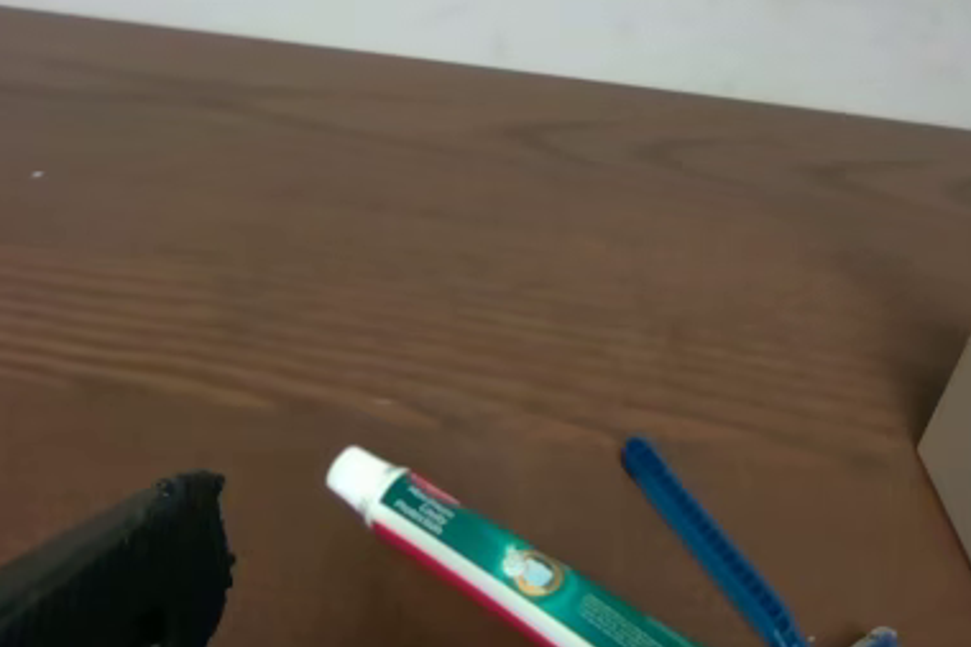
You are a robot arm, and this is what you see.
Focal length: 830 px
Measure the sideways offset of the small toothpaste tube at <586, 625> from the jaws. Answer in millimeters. left 6
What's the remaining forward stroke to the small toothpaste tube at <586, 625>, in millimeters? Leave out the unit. 97
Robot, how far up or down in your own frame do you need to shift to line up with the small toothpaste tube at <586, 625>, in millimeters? down 147
